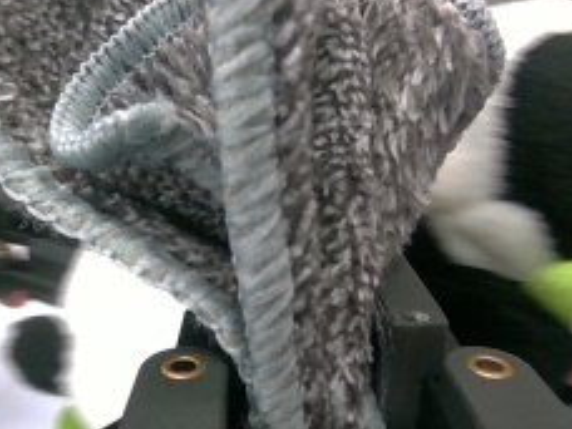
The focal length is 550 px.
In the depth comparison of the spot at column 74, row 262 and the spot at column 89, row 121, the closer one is the spot at column 89, row 121.
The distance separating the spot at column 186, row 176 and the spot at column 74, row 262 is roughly 132 mm.
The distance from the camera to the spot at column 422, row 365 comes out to 79 mm.
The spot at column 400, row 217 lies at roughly 90 mm from the camera.
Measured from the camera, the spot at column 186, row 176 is 78 mm away.
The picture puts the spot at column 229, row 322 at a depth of 77 mm.
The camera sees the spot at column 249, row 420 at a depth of 77 mm.
